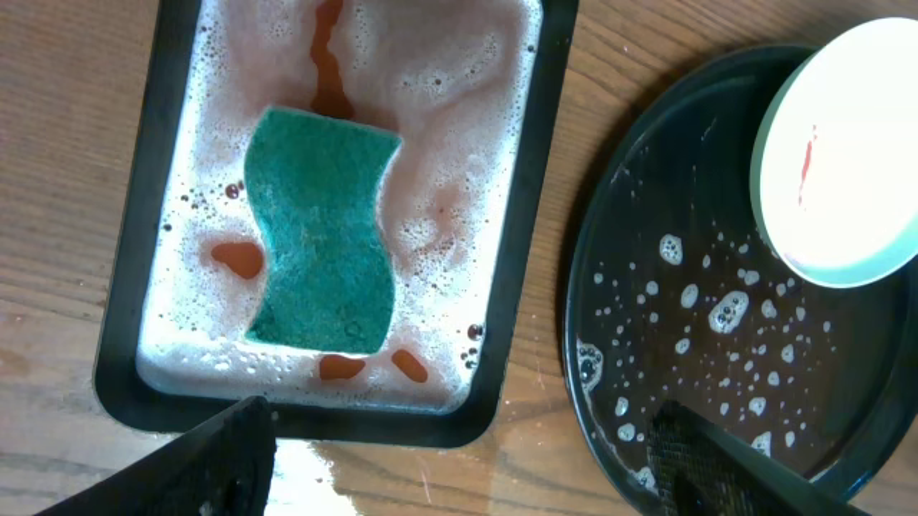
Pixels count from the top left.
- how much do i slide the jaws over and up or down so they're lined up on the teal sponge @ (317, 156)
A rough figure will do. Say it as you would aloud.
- Left by seventy millimetres, up by eighteen millimetres.
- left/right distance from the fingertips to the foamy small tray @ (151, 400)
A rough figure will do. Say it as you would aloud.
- Left by one hundred forty-five millimetres.
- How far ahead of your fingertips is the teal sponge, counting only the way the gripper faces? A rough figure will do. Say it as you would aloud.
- One hundred fifty-two millimetres.
